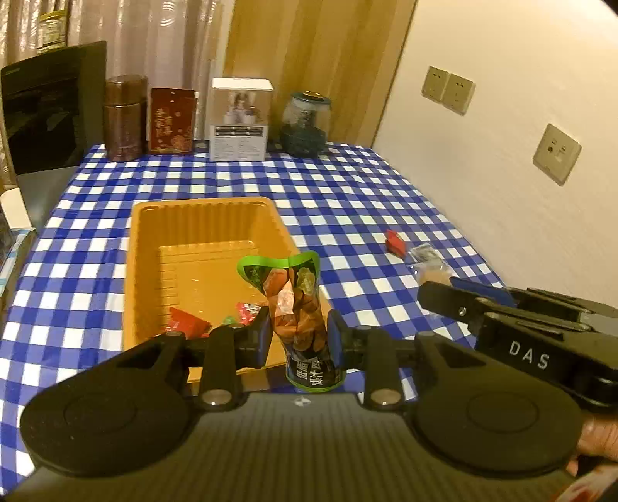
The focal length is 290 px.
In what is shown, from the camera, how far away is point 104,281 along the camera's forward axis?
1.064ft

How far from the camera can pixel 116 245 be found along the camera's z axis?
1.237ft

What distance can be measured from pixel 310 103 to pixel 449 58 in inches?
15.35

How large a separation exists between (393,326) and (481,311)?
10.23 inches

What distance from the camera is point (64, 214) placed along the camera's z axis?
390mm

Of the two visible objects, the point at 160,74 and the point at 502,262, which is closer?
the point at 502,262

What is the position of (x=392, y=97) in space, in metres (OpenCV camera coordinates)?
(0.285, -0.457, 0.786)

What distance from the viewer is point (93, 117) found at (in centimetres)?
66.6

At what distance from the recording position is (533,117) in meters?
0.38

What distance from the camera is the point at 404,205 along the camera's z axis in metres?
0.65

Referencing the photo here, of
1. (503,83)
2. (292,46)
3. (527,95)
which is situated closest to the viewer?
(527,95)

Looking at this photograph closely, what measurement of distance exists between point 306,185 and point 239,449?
60.6cm

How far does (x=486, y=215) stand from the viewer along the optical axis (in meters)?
0.54

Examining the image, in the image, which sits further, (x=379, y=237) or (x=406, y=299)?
(x=379, y=237)

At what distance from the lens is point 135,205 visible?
0.36 m

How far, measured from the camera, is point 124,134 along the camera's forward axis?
530 mm

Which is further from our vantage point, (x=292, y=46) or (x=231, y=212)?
(x=292, y=46)

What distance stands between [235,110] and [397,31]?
1.813 feet

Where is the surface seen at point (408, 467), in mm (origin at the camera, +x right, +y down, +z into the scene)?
(20, 41, 38)

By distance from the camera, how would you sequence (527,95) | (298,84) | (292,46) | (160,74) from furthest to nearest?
(160,74)
(298,84)
(292,46)
(527,95)

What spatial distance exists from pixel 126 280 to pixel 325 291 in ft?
0.86

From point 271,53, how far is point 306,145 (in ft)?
0.87

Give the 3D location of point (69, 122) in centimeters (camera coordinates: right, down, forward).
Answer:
(-66.9, -35.1, 57.5)
